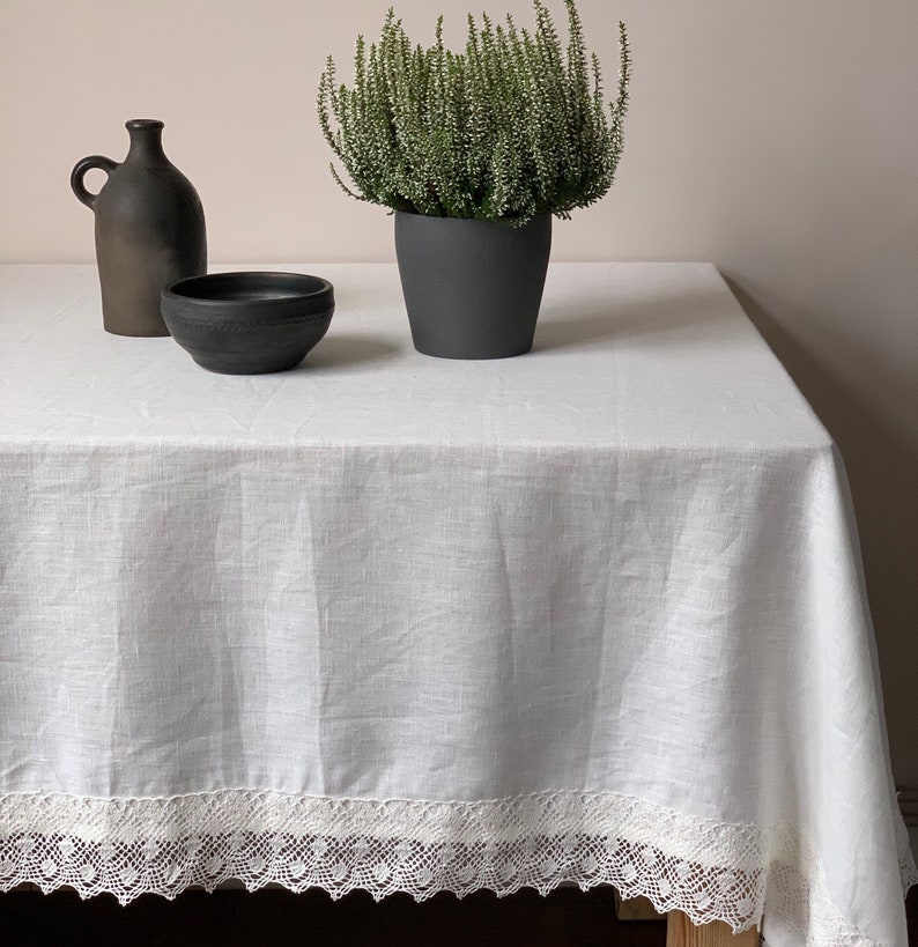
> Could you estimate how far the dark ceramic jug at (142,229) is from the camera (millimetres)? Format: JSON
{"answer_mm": 1702}
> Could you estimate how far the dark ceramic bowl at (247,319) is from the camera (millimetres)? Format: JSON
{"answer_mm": 1548}
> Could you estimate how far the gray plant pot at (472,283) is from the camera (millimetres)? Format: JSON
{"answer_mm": 1616}
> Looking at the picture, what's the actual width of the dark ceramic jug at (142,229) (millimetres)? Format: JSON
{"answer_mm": 105}
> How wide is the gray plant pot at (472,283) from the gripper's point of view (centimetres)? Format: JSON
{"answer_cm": 14.0}
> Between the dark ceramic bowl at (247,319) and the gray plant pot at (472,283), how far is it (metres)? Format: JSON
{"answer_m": 0.211}
